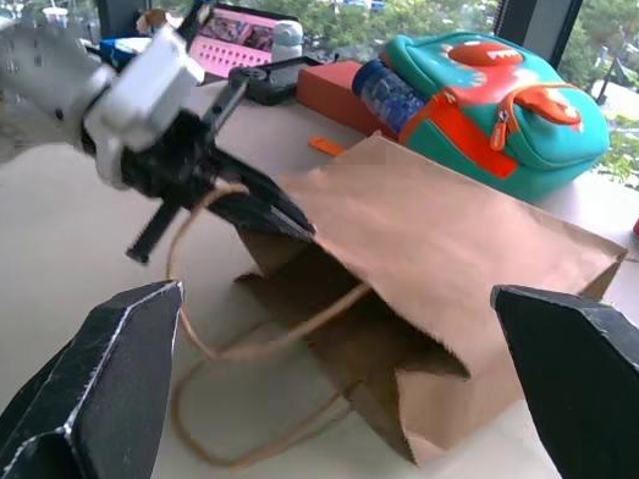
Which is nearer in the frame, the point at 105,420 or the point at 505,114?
the point at 105,420

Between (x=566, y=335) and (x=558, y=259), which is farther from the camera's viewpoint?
(x=558, y=259)

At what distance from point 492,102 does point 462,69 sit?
0.092m

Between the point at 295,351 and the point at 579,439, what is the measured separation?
10.15 inches

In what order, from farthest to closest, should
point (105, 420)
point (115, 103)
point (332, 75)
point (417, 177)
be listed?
point (332, 75)
point (417, 177)
point (115, 103)
point (105, 420)

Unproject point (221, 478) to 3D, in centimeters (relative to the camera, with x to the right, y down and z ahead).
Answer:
(-5.1, 12.6, 24.8)

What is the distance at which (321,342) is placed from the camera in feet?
1.089

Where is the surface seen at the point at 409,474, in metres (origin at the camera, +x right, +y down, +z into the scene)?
(0.049, 0.128, 0.259)

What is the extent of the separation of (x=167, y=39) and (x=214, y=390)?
20.3 cm

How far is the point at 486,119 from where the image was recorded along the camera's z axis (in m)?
0.484

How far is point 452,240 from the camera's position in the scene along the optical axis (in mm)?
307

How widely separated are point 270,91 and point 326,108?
0.087m

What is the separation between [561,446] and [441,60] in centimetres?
57.8

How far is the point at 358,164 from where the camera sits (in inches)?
14.84

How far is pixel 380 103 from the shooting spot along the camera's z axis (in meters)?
0.541

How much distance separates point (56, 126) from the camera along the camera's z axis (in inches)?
10.45

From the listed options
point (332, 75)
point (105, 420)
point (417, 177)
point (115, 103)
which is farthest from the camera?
point (332, 75)

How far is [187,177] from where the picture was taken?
271 mm

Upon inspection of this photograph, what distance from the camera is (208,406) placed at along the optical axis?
0.283m

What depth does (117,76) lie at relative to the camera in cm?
24.9

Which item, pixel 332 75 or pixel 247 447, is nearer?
pixel 247 447

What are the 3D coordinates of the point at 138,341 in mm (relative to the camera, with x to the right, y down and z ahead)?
(-30, 17, 78)

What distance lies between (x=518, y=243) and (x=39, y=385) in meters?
0.295
